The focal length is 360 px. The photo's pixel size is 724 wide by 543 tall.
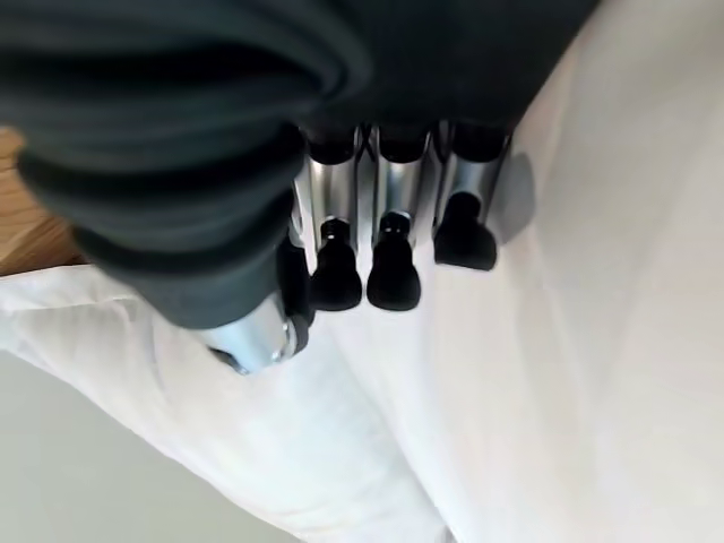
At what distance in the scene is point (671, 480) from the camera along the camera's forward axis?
0.126m

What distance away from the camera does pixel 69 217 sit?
0.218 feet

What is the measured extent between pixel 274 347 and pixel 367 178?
0.195 ft

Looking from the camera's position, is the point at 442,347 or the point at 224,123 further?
the point at 442,347

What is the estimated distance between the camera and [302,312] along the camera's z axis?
116 millimetres

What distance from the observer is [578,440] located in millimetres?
151

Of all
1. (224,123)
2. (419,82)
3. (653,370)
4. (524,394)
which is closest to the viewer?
(224,123)

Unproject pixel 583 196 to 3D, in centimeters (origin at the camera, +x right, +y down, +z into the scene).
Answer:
(7.6, -3.0, 11.5)

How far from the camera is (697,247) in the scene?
0.098 meters

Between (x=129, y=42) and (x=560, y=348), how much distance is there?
0.516ft

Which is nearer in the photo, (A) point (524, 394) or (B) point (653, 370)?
(B) point (653, 370)

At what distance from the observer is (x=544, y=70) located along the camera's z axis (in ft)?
0.331

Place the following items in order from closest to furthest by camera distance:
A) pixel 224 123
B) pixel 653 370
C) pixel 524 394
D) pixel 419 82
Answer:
pixel 224 123, pixel 419 82, pixel 653 370, pixel 524 394

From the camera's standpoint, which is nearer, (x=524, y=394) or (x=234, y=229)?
(x=234, y=229)

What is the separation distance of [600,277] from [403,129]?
3.32 inches

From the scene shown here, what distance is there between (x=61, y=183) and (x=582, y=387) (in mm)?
172

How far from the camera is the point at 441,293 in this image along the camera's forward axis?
17.1 cm

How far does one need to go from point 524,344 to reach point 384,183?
0.101m

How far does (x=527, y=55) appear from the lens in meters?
0.085

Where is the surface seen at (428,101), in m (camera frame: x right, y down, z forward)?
(0.021, -0.047, 0.090)

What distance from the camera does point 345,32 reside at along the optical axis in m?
0.071

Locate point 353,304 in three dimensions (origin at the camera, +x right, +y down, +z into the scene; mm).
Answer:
(2, 5, 101)

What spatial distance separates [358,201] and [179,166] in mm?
58
